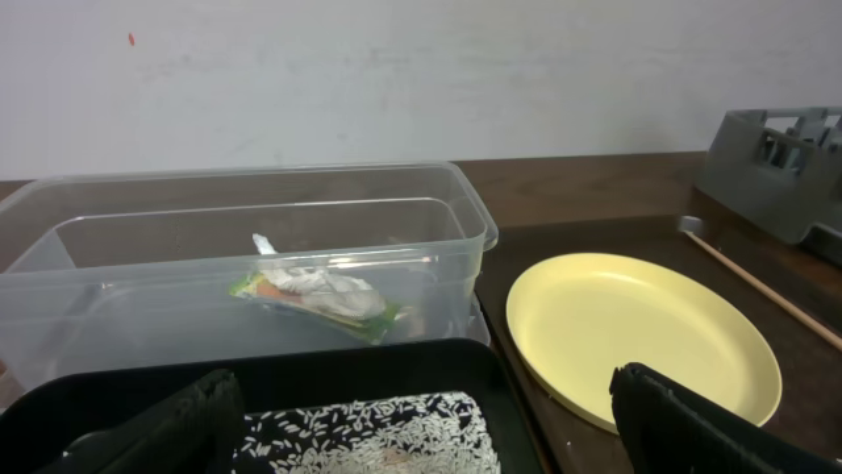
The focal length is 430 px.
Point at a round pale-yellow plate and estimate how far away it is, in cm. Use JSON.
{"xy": [607, 311], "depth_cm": 35.2}
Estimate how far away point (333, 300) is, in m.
0.260
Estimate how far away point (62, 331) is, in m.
0.238
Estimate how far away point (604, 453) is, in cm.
25.1
